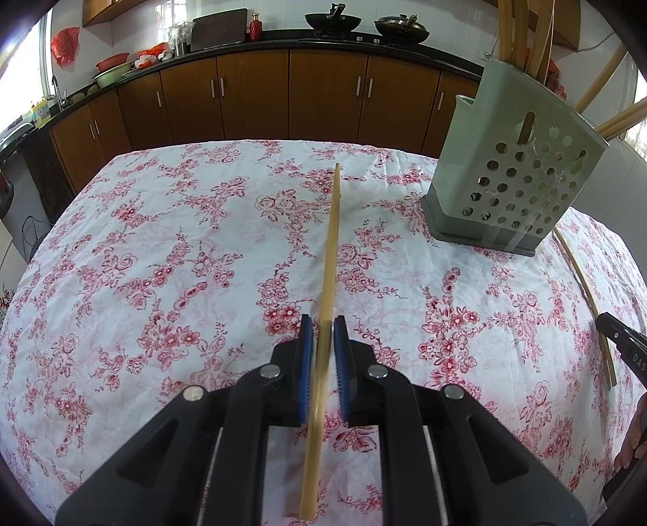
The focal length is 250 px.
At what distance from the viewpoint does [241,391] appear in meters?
0.07

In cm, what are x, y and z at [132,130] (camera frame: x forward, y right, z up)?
(107.3, -122.8, 86.6)

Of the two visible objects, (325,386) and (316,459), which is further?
(325,386)

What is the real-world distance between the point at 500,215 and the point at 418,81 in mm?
1190

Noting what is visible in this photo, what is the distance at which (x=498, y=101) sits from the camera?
0.289 feet

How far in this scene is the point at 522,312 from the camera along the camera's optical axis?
0.14 metres

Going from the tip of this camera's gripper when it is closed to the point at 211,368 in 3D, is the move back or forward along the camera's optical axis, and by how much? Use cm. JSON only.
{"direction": "back", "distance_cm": 2.2}

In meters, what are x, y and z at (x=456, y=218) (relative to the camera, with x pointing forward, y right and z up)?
(0.164, 0.100, 0.034)

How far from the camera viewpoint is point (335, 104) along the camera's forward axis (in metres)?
1.06

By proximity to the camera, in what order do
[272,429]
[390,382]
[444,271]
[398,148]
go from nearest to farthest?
[390,382]
[272,429]
[444,271]
[398,148]

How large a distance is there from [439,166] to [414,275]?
0.10 meters

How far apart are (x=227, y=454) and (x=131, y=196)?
25.8 cm

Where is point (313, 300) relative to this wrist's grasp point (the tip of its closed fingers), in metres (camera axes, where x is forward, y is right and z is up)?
(0.008, -0.004, 0.015)

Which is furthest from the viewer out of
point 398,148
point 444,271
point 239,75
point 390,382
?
point 398,148

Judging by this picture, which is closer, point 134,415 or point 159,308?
point 134,415

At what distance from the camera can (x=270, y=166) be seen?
0.744 ft

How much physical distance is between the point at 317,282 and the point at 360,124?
124.8 cm

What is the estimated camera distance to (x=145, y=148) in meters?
1.20

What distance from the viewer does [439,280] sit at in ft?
0.50

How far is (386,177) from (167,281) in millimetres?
210

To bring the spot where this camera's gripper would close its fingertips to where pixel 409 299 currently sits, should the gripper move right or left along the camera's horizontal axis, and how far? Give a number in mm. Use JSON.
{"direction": "right", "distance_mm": 53}

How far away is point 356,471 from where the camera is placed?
0.08 metres

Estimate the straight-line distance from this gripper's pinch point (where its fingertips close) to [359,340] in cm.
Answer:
2.1

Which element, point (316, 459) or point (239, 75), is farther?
point (239, 75)

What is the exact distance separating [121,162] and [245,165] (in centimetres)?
21.9

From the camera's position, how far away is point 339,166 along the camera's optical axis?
0.751 feet

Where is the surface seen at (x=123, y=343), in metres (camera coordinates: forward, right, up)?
(0.107, -0.118, -0.047)
